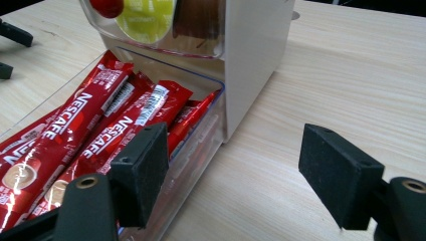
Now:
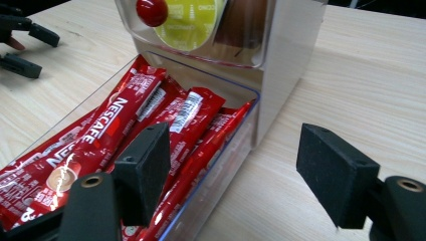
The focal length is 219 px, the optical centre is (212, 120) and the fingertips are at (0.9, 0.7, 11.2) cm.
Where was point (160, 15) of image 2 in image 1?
[115, 6]
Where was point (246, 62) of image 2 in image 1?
[209, 53]
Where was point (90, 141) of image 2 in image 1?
[52, 136]
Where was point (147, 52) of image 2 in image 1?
[116, 48]
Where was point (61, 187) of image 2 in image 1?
[19, 184]
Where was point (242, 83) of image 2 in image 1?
[207, 75]
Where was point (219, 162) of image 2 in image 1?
[186, 153]
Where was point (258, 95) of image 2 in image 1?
[223, 86]
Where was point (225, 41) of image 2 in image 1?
[185, 32]
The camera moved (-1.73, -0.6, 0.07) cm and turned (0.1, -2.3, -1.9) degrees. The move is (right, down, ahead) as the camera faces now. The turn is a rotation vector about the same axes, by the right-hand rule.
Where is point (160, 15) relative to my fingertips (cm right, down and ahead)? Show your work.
In image 1: (115, 6)
Lens distortion: small
Corrected for the turn = (115, 6) rotated by (-0.1, 2.3, 1.9) degrees = (129, 5)
Parallax in x = 129 - 160 = -31 px
Pixels from centre = 129 - 212 = -83 px
Depth = (focal length × move right - pixels from centre × move ahead) / parallax = (219 × (-1.73) - (-83) × 0.07) / (-31) = (-378.87 - (-5.81)) / (-31) = -373.06 / (-31) = 12.0 cm
Right of the camera = (x - centre x) × depth / focal length = (160 - 212) × 12.0 / 219 = -2.8 cm
Down from the camera = (y - centre y) × depth / focal length = (15 - 120) × 12.0 / 219 = -5.8 cm
Offset = (right, down, depth) - fingertips = (-2.8, -5.8, 12.0) - (0.9, 0.7, 11.2) = (-3.7, -6.5, 0.8) cm
If I closed now, would that point be between the fingertips? no
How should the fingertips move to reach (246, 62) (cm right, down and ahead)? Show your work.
In image 1: (209, 53)
Lens distortion: small
Corrected for the turn = (209, 53) rotated by (-0.1, 2.3, 1.9) degrees = (220, 53)
Parallax in x = 220 - 246 = -26 px
Pixels from centre = 220 - 212 = 8 px
Depth = (focal length × move right - pixels from centre × move ahead) / parallax = (219 × (-1.73) - 8 × 0.07) / (-26) = (-378.87 - 0.56) / (-26) = -379.43 / (-26) = 14.6 cm
Right of the camera = (x - centre x) × depth / focal length = (246 - 212) × 14.6 / 219 = 2.3 cm
Down from the camera = (y - centre y) × depth / focal length = (62 - 120) × 14.6 / 219 = -3.9 cm
Offset = (right, down, depth) - fingertips = (2.3, -3.9, 14.6) - (0.9, 0.7, 11.2) = (1.4, -4.6, 3.4) cm
If I closed now, would that point be between the fingertips? no
